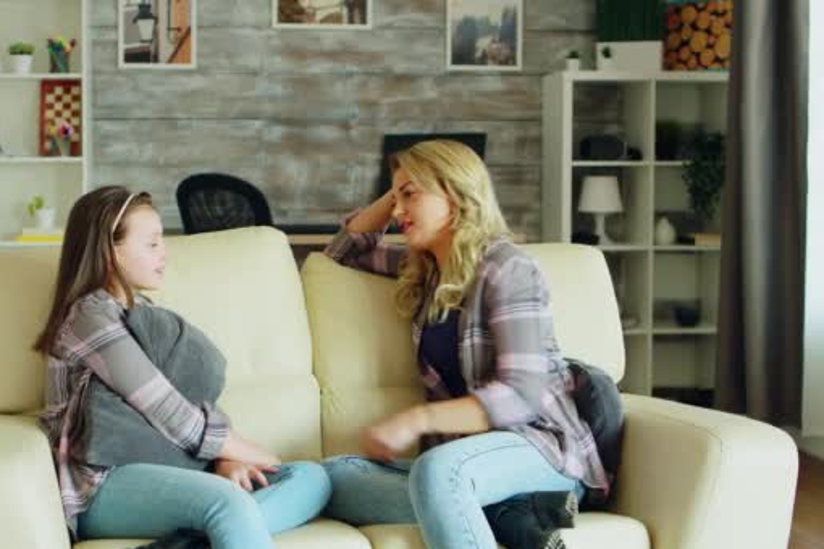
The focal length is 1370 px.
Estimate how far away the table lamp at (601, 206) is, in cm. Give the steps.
Opposite edges: (600, 175), (600, 244)
Physical span ~ 31.3 cm
Span in the image = 244 - 175 = 69 px
Depth = focal length * physical span / span in the image = 1370 * 31.3 / 69 = 621.5 cm
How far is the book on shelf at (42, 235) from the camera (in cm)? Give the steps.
Opposite edges: (17, 235), (63, 236)
Physical span ~ 19.2 cm
Span in the image = sqrt((63 - 17)**2 + (236 - 235)**2) = 46 px
Depth = focal length * physical span / span in the image = 1370 * 19.2 / 46 = 571.8 cm
